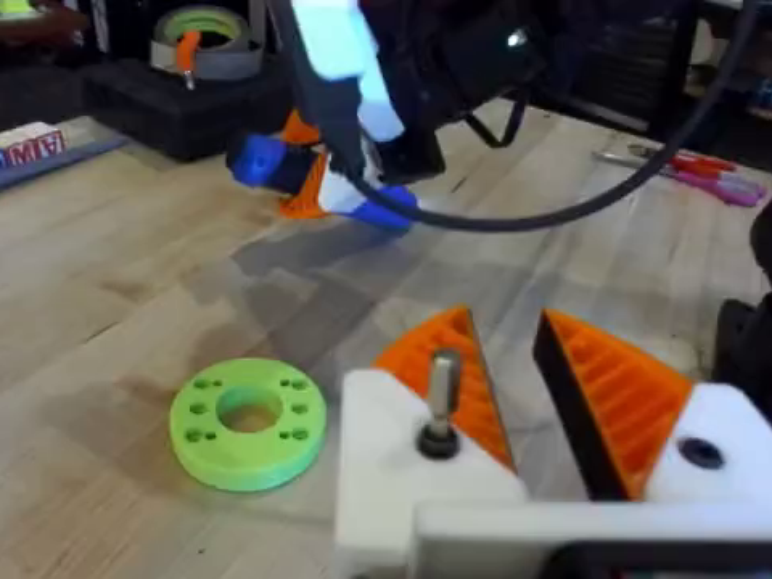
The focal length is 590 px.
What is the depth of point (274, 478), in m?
0.316
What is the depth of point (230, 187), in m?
0.592
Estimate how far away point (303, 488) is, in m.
0.325
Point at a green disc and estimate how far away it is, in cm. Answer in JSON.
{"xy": [238, 457], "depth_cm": 31.4}
